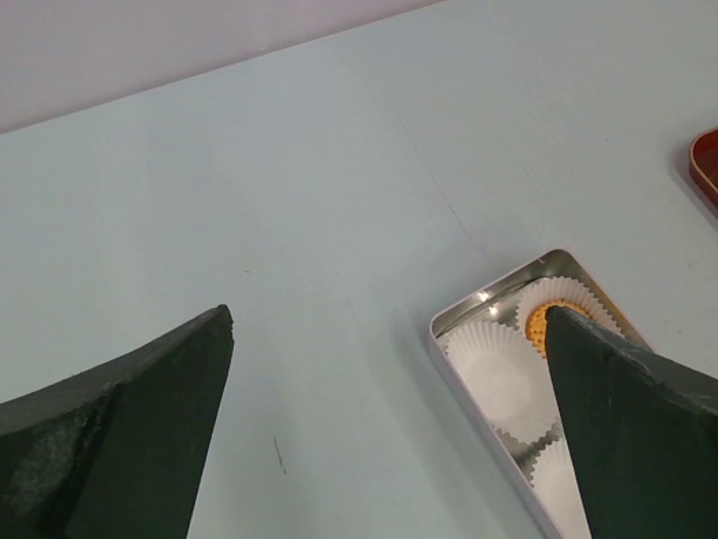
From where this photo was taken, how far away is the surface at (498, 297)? about 369mm
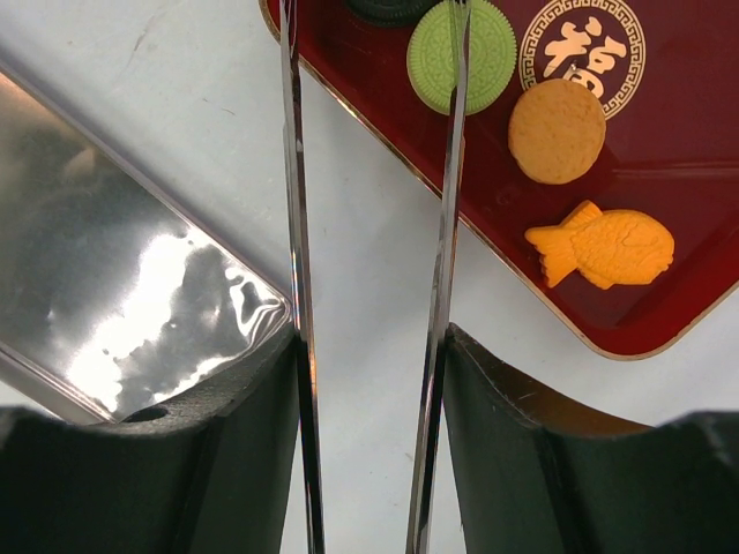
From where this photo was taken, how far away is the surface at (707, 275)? about 210mm
